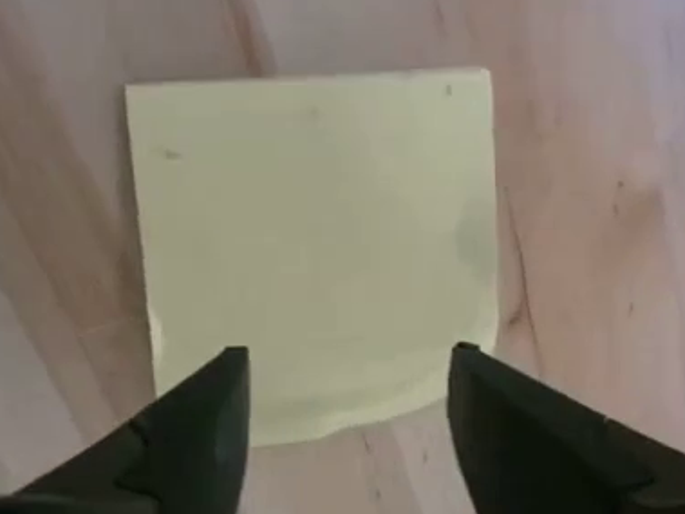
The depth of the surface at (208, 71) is 4.8 inches.
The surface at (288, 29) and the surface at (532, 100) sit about 2.4 inches from each other.
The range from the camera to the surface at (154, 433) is 2.7 inches.
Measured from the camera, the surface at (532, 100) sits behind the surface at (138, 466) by 3.3 inches.
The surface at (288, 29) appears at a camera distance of 4.9 inches.
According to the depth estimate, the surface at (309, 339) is 5.2 inches from the camera.
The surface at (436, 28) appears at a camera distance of 5.3 inches.
